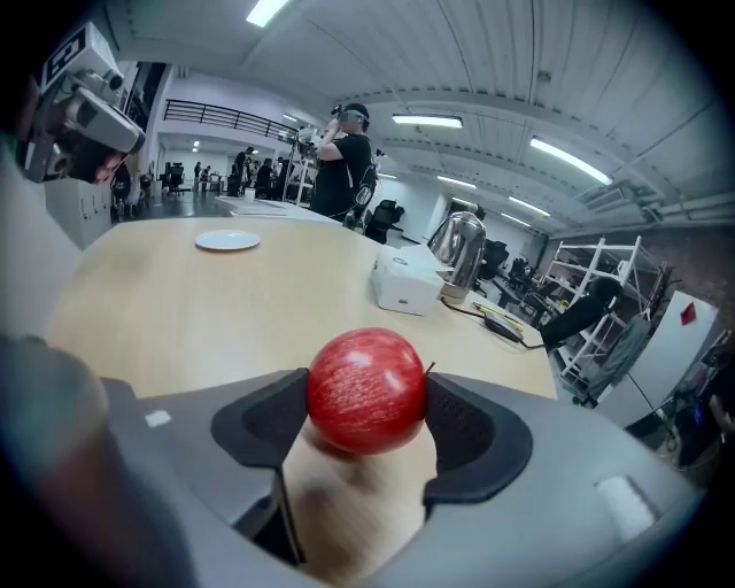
depth to the plate: 35.1cm
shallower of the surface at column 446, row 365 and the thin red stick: not in frame
red apple position in the image: column 366, row 387
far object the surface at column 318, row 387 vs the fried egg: not in the image
